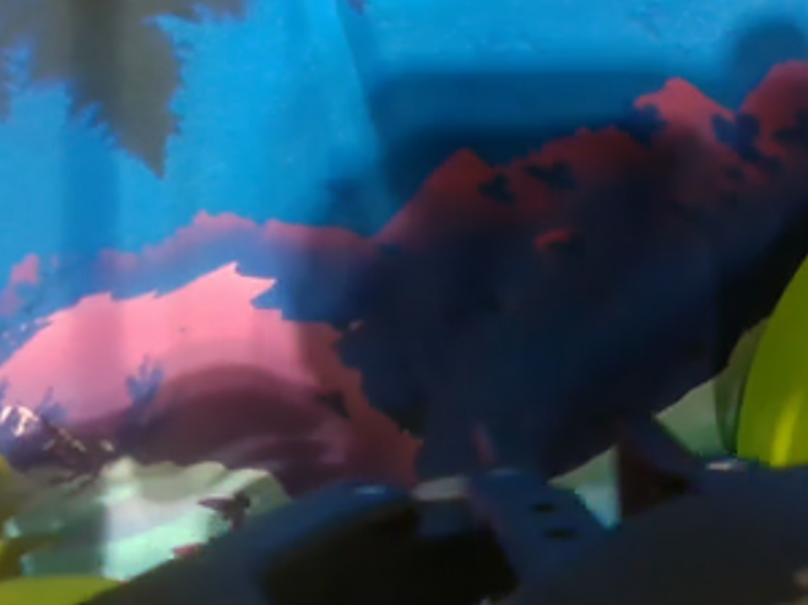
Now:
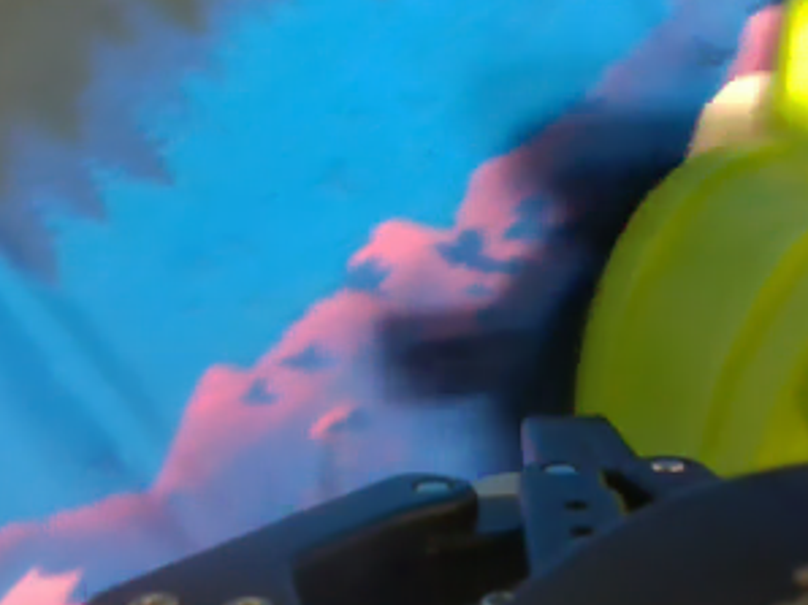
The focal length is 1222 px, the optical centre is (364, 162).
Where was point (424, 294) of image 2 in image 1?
[684, 157]
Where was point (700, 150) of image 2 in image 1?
out of view
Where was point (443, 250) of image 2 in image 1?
[718, 125]
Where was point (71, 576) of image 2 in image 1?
[267, 282]
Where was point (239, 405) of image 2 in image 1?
[476, 193]
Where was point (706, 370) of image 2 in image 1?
out of view
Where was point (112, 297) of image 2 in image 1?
[406, 45]
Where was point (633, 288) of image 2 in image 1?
out of view
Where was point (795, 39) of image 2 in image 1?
out of view
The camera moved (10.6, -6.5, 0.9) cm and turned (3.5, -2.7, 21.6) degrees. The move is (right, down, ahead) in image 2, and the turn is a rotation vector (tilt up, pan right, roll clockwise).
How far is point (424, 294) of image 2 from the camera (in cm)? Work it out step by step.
Same point in image 1: (684, 157)
Lens distortion: small
Corrected for the turn = (684, 157) rotated by (-3.5, 2.7, -21.6) degrees = (734, 101)
Parallax in x = 734 - 424 = 310 px
Pixels from centre = 734 - 364 = 370 px
Depth = (focal length × move right - pixels from centre × move ahead) / parallax = (1222 × 10.6 - 370 × 0.9) / 310 = (12953.2 - 333) / 310 = 12620.2 / 310 = 40.7 cm
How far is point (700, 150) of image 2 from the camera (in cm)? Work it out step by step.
Same point in image 1: out of view, so can't triangulate
Estimated depth ≈ 41.4 cm
